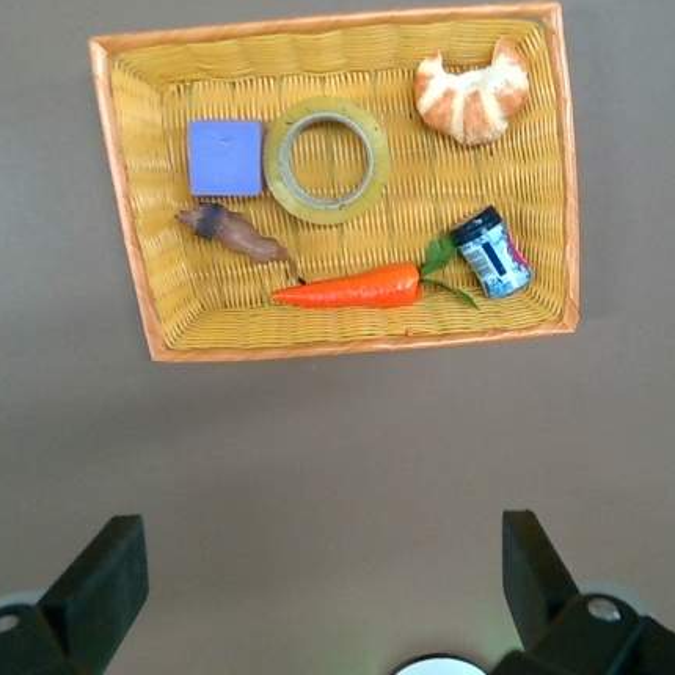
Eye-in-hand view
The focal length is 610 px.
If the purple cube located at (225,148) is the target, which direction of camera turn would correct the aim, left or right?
left
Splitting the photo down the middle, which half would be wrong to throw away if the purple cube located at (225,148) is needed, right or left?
left
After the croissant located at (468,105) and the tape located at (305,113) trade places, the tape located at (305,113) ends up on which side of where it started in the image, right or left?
right
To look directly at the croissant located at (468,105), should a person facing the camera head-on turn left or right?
left
